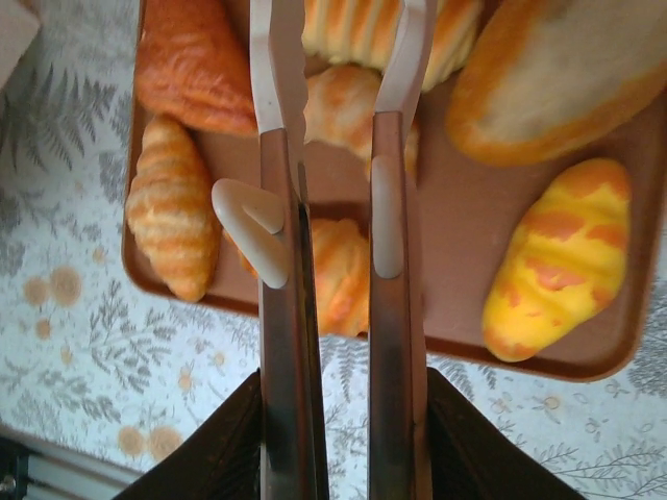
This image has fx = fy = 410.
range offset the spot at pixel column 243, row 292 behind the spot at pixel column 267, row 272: 239 mm
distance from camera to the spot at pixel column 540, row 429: 263 mm
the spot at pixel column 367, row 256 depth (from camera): 259 mm
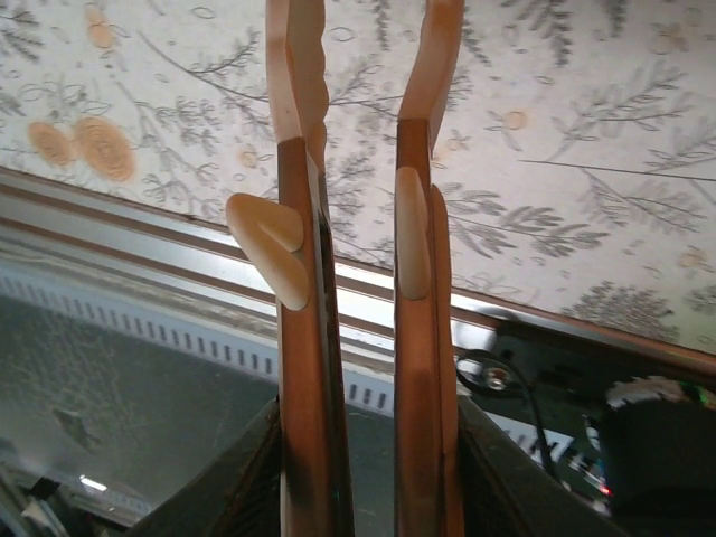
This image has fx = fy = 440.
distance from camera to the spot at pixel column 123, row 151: 253 mm
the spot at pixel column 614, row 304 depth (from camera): 225 mm
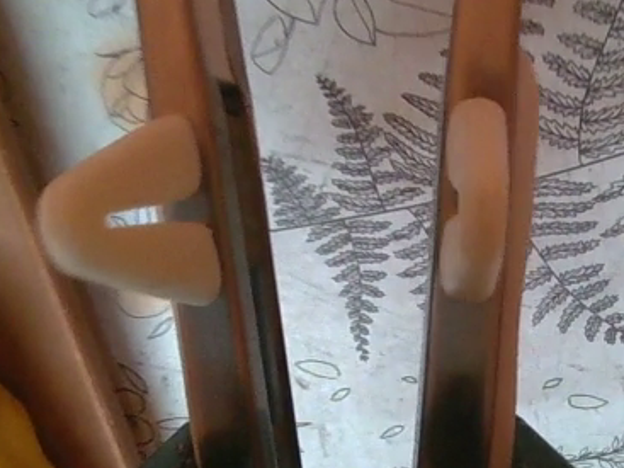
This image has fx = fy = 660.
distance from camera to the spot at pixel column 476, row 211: 72 mm
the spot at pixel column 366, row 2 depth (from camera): 115 mm
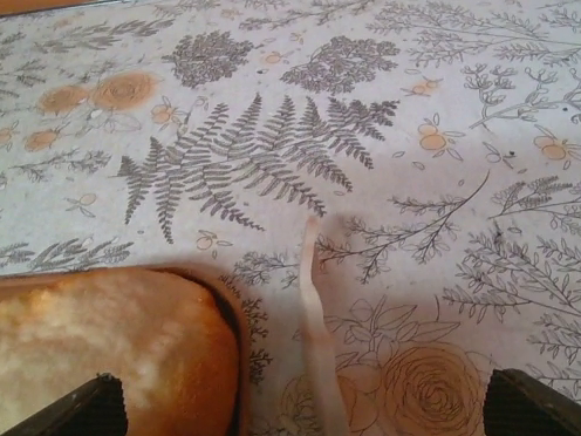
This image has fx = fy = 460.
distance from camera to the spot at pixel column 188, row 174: 239 mm
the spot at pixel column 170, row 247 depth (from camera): 209 mm
